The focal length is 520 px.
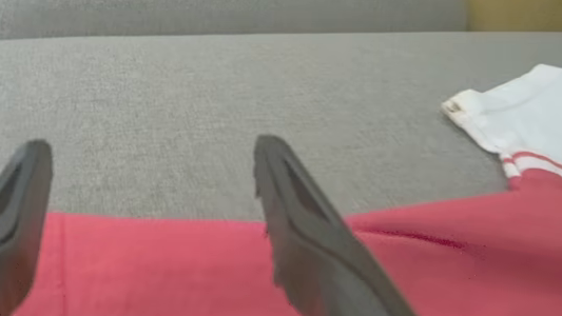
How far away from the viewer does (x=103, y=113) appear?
0.270m

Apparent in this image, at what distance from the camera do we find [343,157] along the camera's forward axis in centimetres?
28.3

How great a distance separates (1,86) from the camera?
27.2 cm

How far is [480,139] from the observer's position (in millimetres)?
317

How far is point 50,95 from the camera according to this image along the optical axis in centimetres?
27.3

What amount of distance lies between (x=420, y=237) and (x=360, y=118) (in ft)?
0.330

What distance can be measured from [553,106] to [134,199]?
27.1 cm

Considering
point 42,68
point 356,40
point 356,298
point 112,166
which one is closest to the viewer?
point 356,298

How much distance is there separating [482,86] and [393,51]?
0.063 meters

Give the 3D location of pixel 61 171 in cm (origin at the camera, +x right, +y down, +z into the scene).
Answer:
(-10.3, 0.7, 23.0)

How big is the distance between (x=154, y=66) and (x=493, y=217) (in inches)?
7.97

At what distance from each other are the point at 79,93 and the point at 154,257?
13.4 centimetres

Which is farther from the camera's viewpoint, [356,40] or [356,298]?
[356,40]

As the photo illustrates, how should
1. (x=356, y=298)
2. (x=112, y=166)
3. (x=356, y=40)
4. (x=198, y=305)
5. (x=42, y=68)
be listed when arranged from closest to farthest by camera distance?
(x=356, y=298)
(x=198, y=305)
(x=112, y=166)
(x=42, y=68)
(x=356, y=40)

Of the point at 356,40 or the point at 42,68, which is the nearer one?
the point at 42,68

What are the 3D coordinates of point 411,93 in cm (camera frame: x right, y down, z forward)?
(7.9, -4.1, 34.7)

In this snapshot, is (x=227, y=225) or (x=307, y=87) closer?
(x=227, y=225)

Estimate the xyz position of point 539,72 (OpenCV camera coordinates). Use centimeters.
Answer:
(17.2, -6.0, 39.5)

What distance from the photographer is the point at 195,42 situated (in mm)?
365

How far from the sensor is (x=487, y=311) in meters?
0.221

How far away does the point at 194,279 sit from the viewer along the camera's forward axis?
0.193m

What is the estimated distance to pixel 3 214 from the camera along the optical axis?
0.077m

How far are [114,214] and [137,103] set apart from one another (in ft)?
0.275
